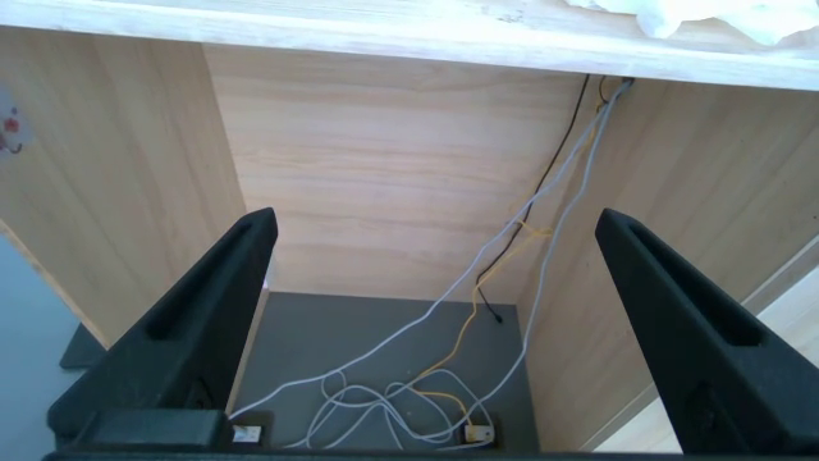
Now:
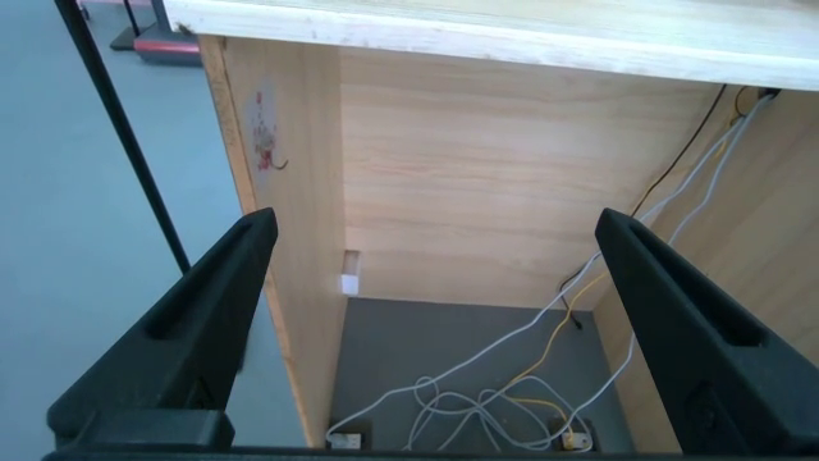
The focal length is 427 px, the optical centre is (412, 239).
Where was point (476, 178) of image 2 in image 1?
[366, 169]
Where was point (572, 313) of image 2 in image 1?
[491, 306]
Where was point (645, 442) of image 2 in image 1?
[547, 434]
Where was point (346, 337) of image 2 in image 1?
[262, 328]
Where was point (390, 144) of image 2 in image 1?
[273, 135]
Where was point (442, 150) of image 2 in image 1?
[324, 141]
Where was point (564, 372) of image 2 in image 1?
[477, 365]
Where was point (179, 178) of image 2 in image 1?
hidden
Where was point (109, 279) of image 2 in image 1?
hidden
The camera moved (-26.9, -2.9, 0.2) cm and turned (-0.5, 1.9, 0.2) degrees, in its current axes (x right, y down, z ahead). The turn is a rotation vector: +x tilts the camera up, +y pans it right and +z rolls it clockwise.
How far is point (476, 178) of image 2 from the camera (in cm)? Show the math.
Match in image 1: (366, 169)
Lens distortion: small
Corrected for the turn = (366, 169) rotated by (0.5, -1.9, -0.2) degrees = (351, 165)
Shift in x = 351 - 476 = -125 px
Pixels from centre = 351 - 412 = -61 px
Depth = (focal length * move right - pixels from centre * move ahead) / shift = (427 * (-26.9) - (-61) * 0.2) / (-125) = (-11486.3 - (-12.2)) / (-125) = -11474.1 / (-125) = 91.8 cm
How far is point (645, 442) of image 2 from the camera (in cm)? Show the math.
Match in image 1: (547, 434)
Lens distortion: small
Corrected for the turn = (547, 434) rotated by (0.5, -1.9, -0.2) degrees = (532, 427)
Shift in x = 532 - 645 = -113 px
Pixels from centre = 532 - 412 = 120 px
Depth = (focal length * move right - pixels from centre * move ahead) / shift = (427 * (-26.9) - 120 * 0.2) / (-113) = (-11486.3 - 24) / (-113) = -11510.3 / (-113) = 101.9 cm
